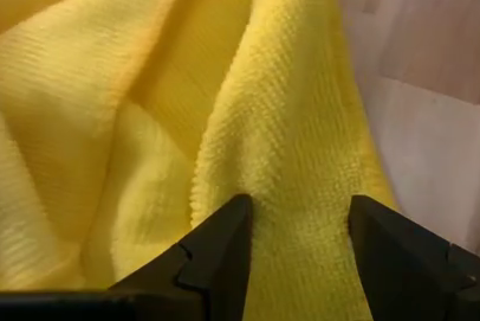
Input: What move in the plane at right angles to the fingers makes the tool tip face the yellow towel seen at column 293, row 156 head-on? Give it in centimetres.
Output: 0.5 to the left / 1.9 up
Input: What depth does the camera see the yellow towel seen at column 293, row 156 at? Give it in centimetres.
Output: 10.1
